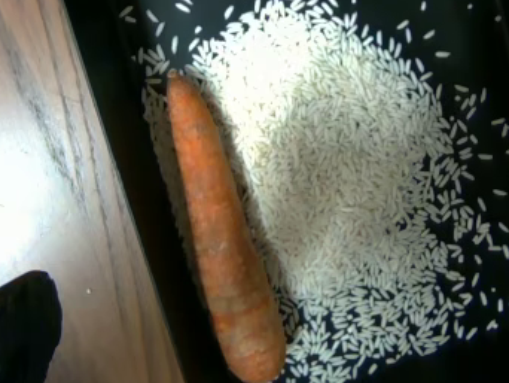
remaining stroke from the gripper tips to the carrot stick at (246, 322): 6 cm
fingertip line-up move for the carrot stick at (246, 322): 1 cm to the left; 8 cm down
